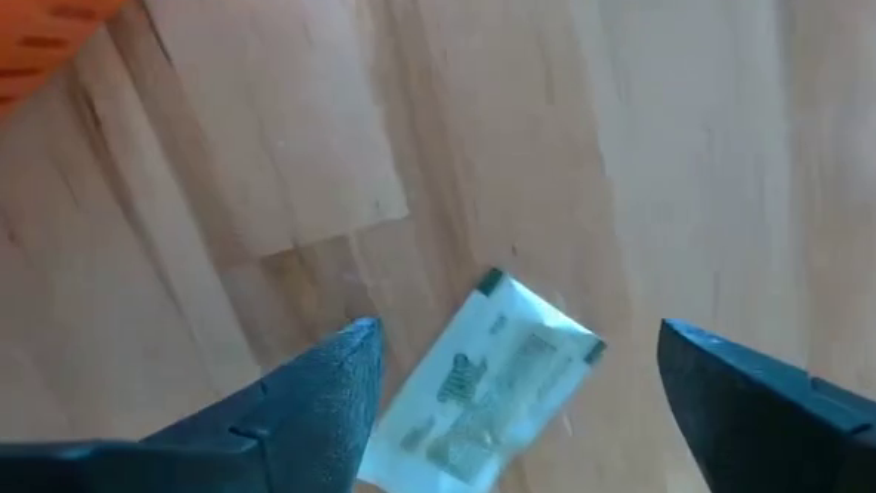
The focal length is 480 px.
Q1. Relative to my fingertips, how far to the side is the orange tray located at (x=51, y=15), in millimetres? Use a full sentence.
A1. The TCP must translate sideways to align with the orange tray, by 82 millimetres left.

Q2. Along the tool's up/down axis, how far is the orange tray from the gripper's pointing line, in millimetres? Use a full sentence.
A2. The up/down move of the end effector in its own frame that lines it up with the orange tray is 65 millimetres up.

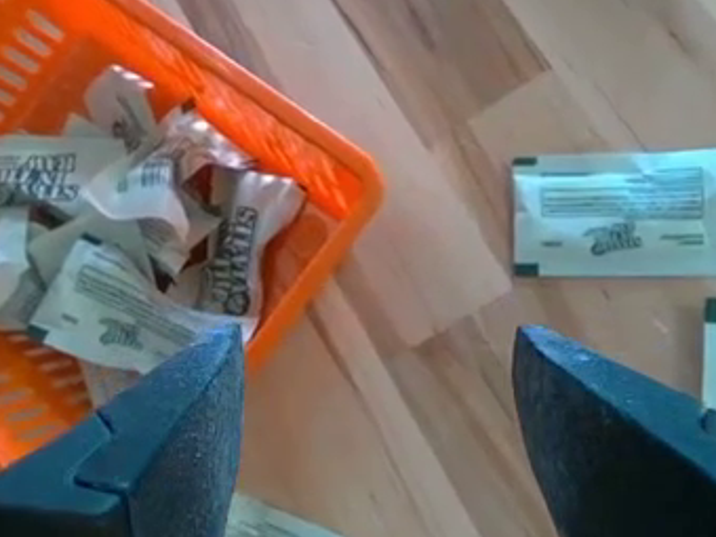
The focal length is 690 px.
Q3. Relative to my fingertips, how far to the side is the orange tray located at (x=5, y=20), in millimetres? Use a full sentence.
A3. The TCP must translate sideways to align with the orange tray, by 113 millimetres left.

Q4. Along the tool's up/down axis, how far is the orange tray from the gripper's pointing line, in millimetres? Use a full sentence.
A4. The up/down move of the end effector in its own frame that lines it up with the orange tray is 43 millimetres up.

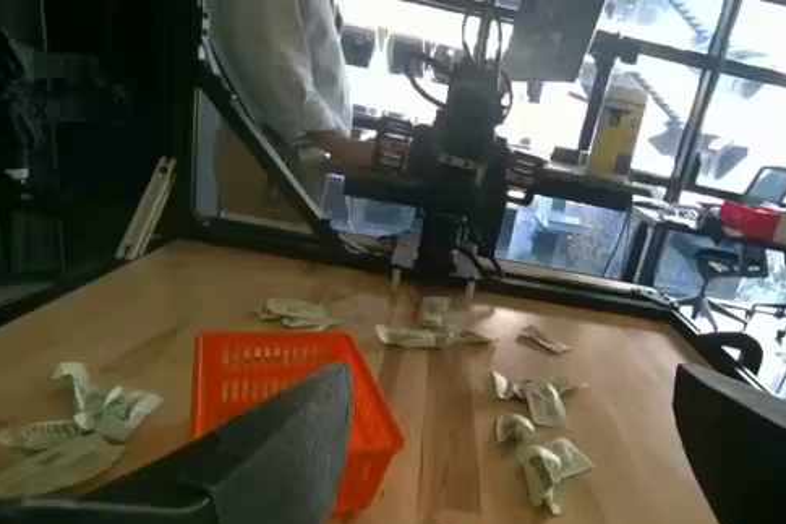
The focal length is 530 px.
Q5. Relative to my fingertips, how far to the side is the orange tray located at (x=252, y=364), in millimetres? Use a full sentence.
A5. The TCP must translate sideways to align with the orange tray, by 174 millimetres left.

